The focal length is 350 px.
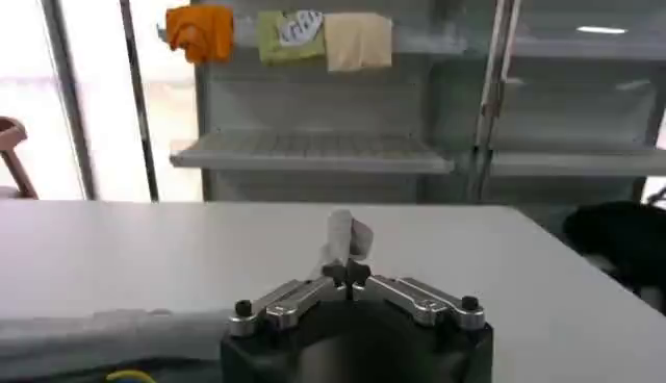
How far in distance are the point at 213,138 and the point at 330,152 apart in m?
0.467

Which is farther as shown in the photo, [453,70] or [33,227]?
[453,70]

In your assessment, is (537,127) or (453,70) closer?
(453,70)

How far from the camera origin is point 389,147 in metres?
1.250

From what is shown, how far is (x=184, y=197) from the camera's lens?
1.744 m

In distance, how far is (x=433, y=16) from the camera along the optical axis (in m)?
1.313

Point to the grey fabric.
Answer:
(95,334)

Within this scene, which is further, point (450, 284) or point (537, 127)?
point (537, 127)

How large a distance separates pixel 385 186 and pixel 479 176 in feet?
1.715

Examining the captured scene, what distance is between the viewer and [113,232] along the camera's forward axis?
457 millimetres

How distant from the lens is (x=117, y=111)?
1624 millimetres

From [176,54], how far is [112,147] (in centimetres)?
57.3

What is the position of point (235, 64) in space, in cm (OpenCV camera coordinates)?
(-39.6, -52.2, 134.0)

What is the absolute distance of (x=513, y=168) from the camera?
111.6 cm

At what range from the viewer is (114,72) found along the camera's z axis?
156.4 centimetres

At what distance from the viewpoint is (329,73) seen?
136.2 cm

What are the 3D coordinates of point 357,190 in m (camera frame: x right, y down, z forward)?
(0.088, -0.031, 1.501)

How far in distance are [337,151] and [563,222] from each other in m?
1.019
